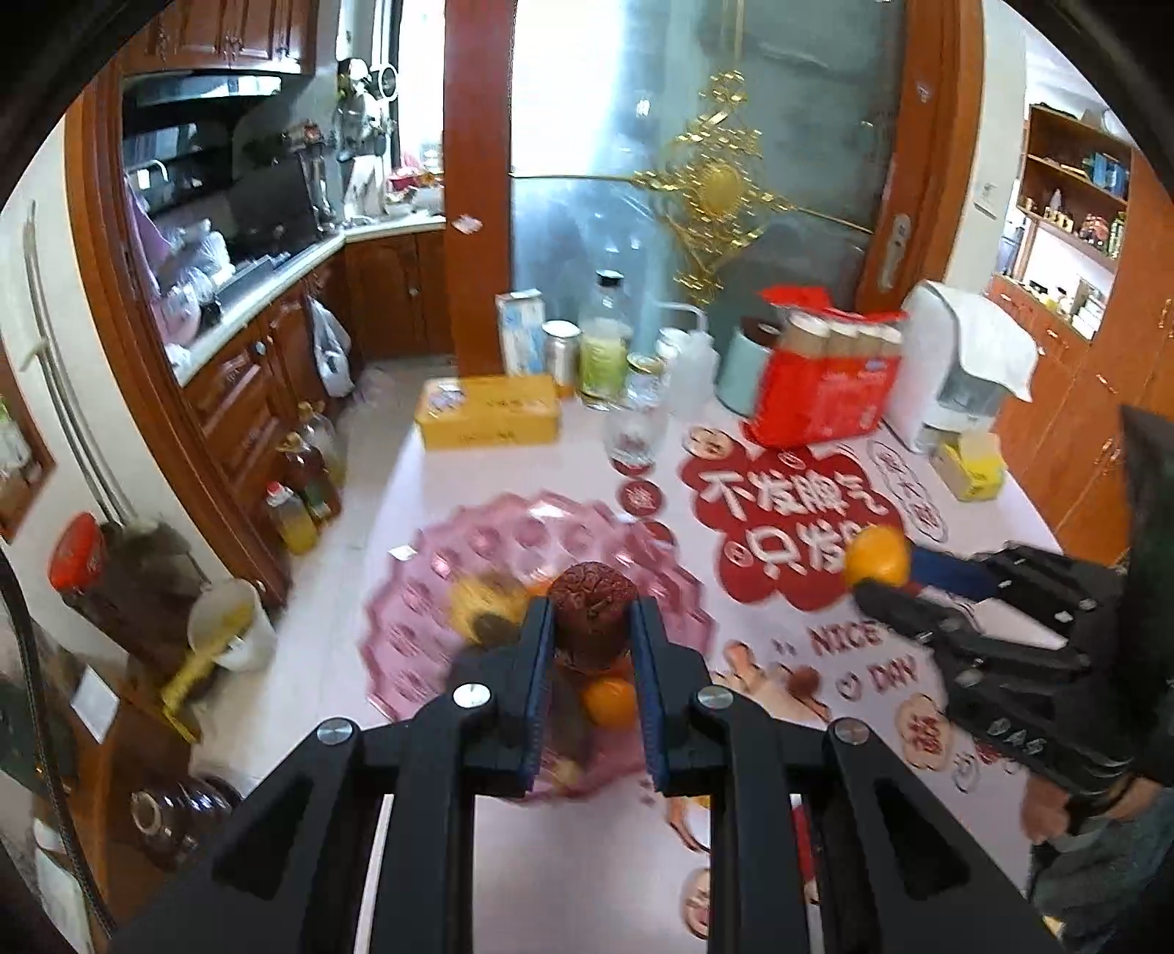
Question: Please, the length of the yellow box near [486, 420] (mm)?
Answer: 191 mm.

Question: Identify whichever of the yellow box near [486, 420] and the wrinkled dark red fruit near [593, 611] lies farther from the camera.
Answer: The yellow box.

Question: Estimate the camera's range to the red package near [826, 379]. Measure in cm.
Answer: 54.4 cm.

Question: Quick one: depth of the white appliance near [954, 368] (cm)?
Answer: 50.8 cm.

